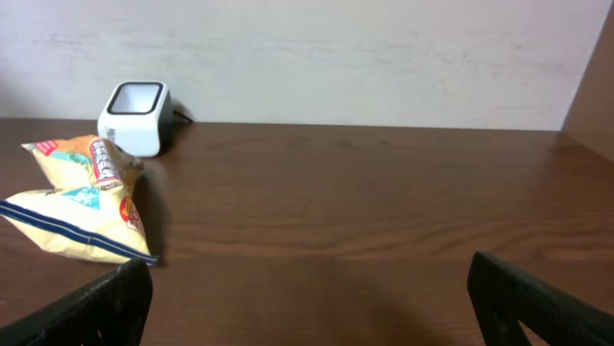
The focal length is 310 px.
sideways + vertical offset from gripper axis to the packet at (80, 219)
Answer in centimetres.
left: 21.1 cm, down: 8.9 cm
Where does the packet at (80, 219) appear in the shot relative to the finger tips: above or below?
above
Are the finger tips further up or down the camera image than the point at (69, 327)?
up
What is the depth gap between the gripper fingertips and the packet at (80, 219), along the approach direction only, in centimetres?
~17.0 cm
